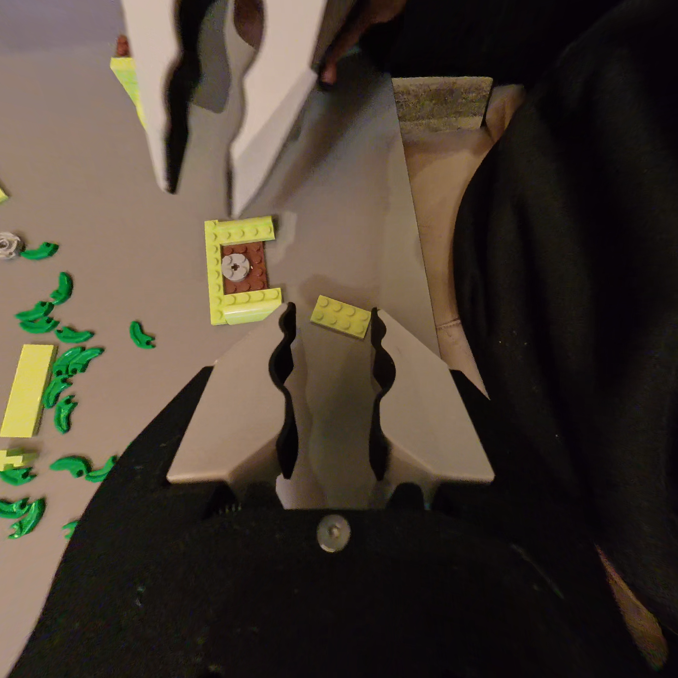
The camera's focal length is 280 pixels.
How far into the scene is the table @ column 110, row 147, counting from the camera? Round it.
Around 19 centimeters.
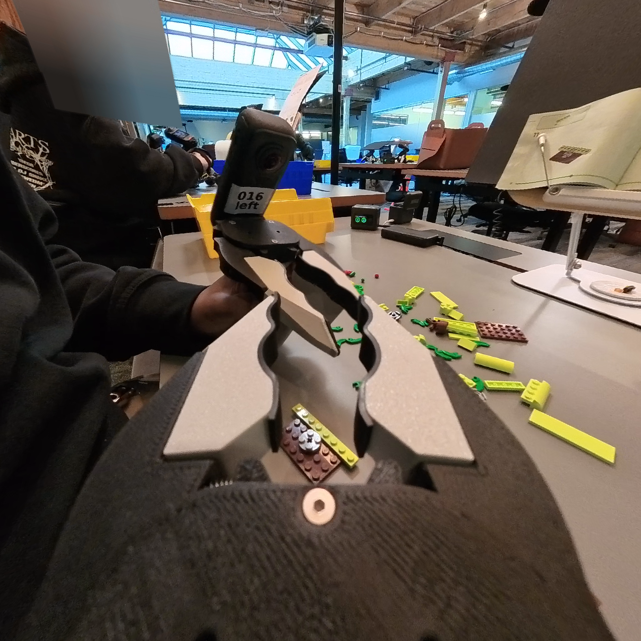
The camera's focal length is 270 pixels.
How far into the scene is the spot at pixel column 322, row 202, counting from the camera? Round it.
Around 59 centimeters.
